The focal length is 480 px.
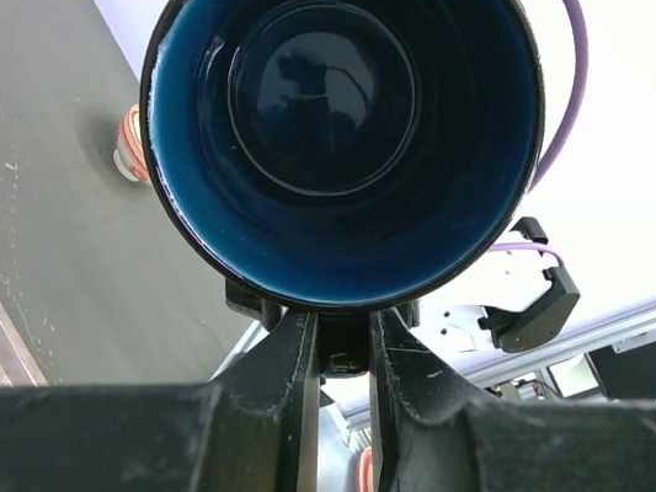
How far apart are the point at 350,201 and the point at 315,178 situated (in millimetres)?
14

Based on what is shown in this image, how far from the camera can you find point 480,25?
0.362ft

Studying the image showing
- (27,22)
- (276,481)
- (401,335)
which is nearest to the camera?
(276,481)

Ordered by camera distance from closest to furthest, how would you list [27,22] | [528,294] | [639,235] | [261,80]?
1. [261,80]
2. [528,294]
3. [27,22]
4. [639,235]

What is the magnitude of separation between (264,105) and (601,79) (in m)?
0.727

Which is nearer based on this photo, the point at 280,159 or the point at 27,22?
the point at 280,159

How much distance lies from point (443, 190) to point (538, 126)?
0.037 m

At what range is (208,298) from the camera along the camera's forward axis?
27.28 inches

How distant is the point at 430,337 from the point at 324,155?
0.378 meters

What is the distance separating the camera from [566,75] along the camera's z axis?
0.703 metres

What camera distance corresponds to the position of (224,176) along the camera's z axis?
141 millimetres

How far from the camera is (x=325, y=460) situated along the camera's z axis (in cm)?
78.8

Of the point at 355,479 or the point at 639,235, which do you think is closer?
the point at 639,235

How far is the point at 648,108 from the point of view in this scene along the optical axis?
0.702 m

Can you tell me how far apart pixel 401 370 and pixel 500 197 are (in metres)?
0.055

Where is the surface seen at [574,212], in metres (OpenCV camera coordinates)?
(0.399, -0.055, 0.764)

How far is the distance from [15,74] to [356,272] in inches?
21.95

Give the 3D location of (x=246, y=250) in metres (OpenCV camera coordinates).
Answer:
(-0.021, 0.001, 0.128)

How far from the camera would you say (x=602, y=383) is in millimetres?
886

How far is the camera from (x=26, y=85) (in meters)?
0.531

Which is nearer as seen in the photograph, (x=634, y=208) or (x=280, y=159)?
(x=280, y=159)

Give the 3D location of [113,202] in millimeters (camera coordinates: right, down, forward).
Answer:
(-259, -53, 586)

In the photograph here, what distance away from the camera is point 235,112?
0.147 meters
